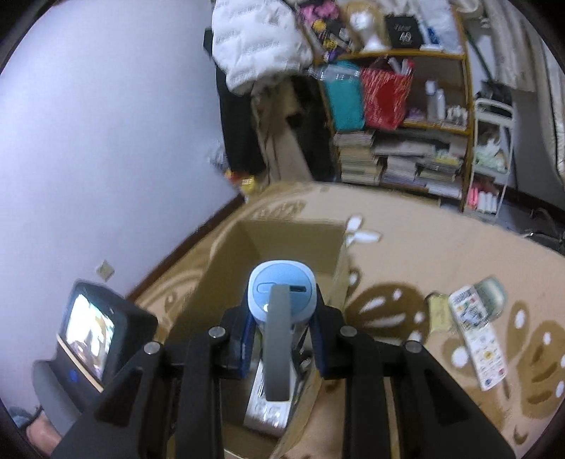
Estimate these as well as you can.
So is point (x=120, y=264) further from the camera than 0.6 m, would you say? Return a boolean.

true

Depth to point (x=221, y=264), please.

0.259 m

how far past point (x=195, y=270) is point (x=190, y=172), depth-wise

0.678 m

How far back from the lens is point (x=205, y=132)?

1.084 m

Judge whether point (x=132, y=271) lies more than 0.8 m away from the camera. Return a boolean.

true

